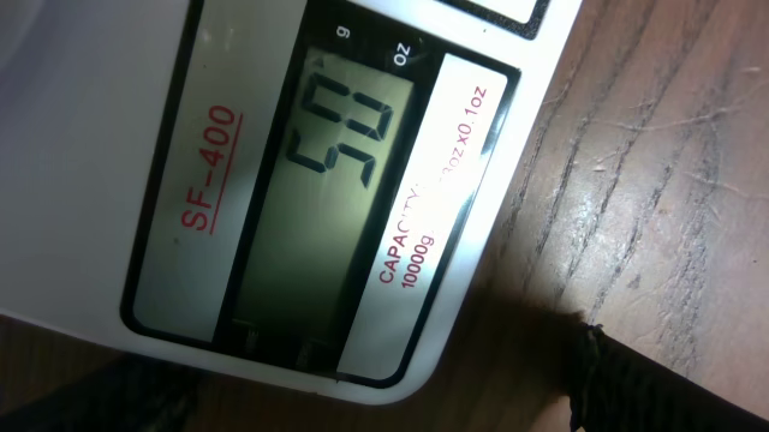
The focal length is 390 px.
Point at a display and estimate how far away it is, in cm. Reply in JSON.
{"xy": [351, 100], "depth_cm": 7.0}
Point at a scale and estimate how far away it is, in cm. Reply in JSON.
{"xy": [262, 148], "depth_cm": 7.0}
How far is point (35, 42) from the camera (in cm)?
6.3
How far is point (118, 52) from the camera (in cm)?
6.5
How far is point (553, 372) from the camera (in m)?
0.097
